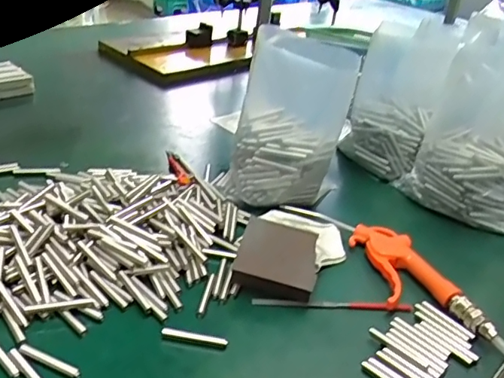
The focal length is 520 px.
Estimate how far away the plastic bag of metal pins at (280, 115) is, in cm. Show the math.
Opposite edges: (312, 38), (268, 207)
Real size ~ 22.0 cm
Size in pixels = sqrt((312 - 268)**2 + (207 - 38)**2) = 175 px
Depth = focal length * real size / size in pixels = 520 * 22.0 / 175 = 65.4 cm
